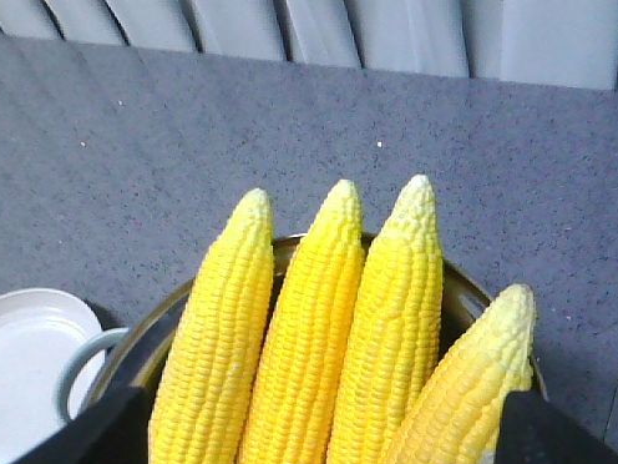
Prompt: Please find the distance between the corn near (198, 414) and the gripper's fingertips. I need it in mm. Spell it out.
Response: two hundred eighteen millimetres

